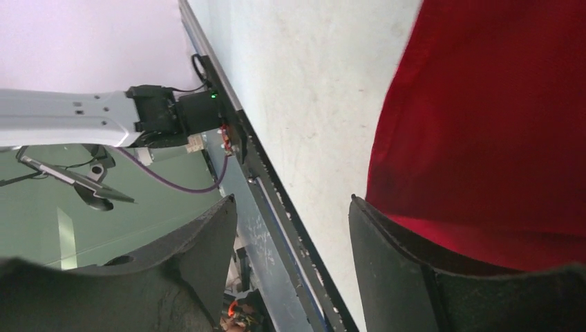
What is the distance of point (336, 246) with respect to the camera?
252mm

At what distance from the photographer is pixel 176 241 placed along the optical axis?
86 mm

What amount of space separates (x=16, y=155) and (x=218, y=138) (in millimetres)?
539

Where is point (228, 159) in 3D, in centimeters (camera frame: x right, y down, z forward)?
(-13.8, -1.4, 61.1)

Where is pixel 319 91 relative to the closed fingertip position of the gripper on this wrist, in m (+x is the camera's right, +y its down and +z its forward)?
(0.018, -0.067, 0.050)

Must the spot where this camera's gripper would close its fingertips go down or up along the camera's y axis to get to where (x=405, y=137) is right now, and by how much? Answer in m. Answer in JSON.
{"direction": "up", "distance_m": 0.029}

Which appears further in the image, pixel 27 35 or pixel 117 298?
pixel 27 35

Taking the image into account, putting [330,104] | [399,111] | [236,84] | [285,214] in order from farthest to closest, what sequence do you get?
[236,84]
[285,214]
[330,104]
[399,111]

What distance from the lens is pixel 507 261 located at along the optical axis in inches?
4.14

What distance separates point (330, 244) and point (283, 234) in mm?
144

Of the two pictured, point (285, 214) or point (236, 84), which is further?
point (236, 84)

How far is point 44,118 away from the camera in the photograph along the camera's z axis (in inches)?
12.47

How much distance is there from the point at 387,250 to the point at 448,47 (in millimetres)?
70

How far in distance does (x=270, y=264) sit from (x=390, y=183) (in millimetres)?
443

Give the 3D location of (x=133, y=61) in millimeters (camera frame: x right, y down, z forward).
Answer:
(-374, -243, 684)

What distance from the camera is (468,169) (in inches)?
4.17

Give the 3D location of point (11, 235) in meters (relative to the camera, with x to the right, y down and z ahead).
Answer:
(-1.455, 0.354, 1.512)

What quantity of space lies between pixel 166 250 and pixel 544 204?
110mm

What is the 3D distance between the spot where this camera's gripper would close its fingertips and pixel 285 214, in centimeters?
21.6

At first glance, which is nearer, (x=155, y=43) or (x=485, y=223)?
(x=485, y=223)

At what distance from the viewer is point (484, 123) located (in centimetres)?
9.6

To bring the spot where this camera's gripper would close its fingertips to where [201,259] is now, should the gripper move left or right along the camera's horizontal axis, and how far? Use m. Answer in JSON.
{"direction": "left", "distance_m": 0.027}

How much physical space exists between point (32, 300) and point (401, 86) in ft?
0.41

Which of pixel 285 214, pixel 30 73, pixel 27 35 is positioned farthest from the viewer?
pixel 30 73

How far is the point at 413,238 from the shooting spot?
0.09 meters

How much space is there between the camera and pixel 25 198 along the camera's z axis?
1.53 meters

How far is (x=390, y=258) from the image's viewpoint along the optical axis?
85mm
